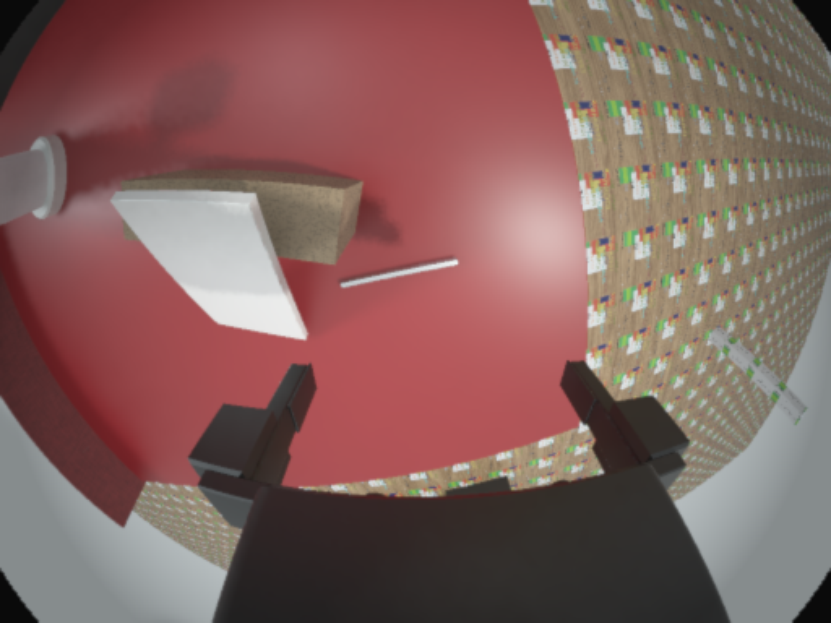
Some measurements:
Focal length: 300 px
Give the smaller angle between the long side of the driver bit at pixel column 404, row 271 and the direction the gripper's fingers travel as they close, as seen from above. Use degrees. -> ~11 deg.
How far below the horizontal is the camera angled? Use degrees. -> ~62 deg.
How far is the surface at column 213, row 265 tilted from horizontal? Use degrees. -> ~39 deg.
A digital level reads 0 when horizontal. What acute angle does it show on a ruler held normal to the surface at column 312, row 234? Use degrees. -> ~90 deg.
